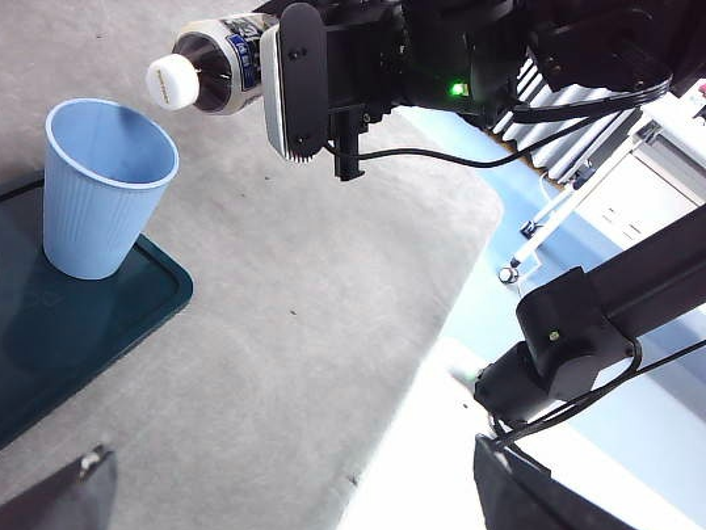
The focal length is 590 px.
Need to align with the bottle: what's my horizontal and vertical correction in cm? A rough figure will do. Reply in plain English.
Translate 5 centimetres left and 8 centimetres up.
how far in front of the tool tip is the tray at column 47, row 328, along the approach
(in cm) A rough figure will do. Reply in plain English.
About 27 centimetres, forward only.
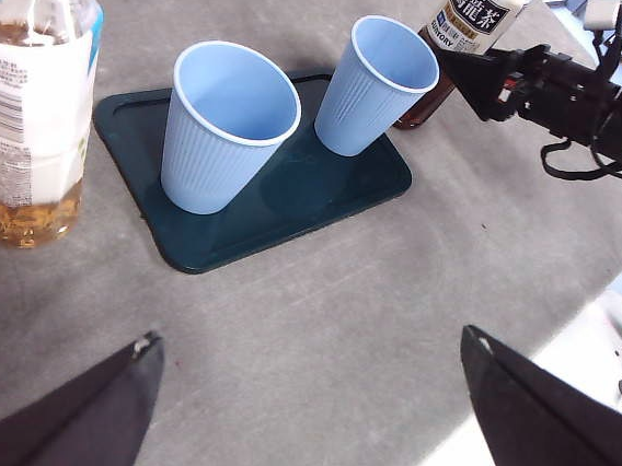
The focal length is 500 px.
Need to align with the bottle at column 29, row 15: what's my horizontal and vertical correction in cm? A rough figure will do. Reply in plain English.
Translate 11 centimetres left and 8 centimetres up.
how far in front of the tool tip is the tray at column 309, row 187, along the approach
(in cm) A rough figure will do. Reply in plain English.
About 33 centimetres, forward only.
